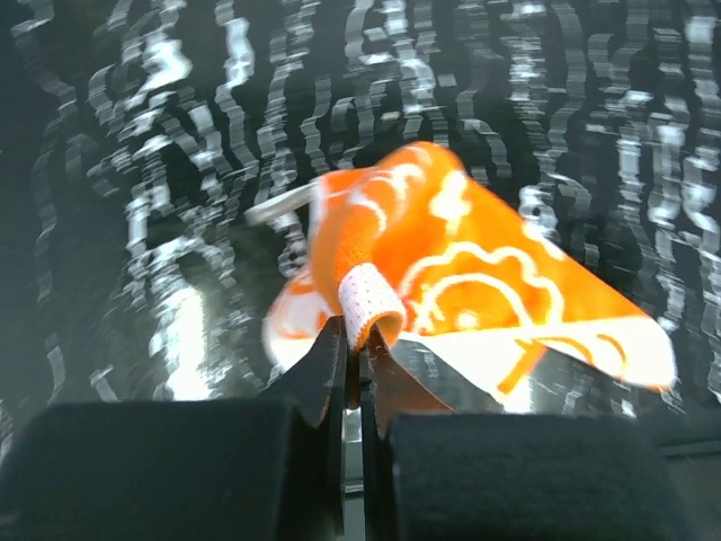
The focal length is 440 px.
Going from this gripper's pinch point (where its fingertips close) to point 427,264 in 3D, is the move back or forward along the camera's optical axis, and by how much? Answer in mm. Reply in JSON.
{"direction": "forward", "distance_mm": 179}

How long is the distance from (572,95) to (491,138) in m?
0.089

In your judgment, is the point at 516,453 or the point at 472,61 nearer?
the point at 516,453

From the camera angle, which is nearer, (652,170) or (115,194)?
(115,194)

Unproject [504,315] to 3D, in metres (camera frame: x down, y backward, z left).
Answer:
(0.032, -0.343, -0.111)

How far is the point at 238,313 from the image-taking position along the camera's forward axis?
326 mm

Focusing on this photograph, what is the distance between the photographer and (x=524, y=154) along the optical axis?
0.371m

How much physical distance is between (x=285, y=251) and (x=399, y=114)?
0.143 metres

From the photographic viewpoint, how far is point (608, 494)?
0.099 ft

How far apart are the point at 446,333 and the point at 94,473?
0.320 m

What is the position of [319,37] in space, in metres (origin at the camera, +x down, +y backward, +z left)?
(-0.186, -0.343, 0.034)

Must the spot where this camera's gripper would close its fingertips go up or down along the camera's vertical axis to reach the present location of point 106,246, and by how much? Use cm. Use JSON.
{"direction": "up", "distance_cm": 4.0}

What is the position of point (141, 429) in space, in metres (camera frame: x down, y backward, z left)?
(0.012, -0.032, 0.016)

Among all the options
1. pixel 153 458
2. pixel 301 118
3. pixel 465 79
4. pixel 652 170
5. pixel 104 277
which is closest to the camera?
pixel 153 458

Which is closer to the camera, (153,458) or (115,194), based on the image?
(153,458)

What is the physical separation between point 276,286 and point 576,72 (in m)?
0.319

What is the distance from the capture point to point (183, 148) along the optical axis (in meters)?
0.322

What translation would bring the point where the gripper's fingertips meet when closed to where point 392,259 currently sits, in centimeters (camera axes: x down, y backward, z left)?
(-3.0, -16.8, -2.4)

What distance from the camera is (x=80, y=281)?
1.008ft

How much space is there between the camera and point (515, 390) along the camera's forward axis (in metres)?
0.363

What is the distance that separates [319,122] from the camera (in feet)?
1.118

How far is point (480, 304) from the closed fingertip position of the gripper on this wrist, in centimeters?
21.3

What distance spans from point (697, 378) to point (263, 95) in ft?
1.479

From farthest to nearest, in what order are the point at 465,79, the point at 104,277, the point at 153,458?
the point at 465,79, the point at 104,277, the point at 153,458

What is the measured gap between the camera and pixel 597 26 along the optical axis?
1.273ft

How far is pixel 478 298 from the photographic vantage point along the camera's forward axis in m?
0.340

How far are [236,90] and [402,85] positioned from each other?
131 mm
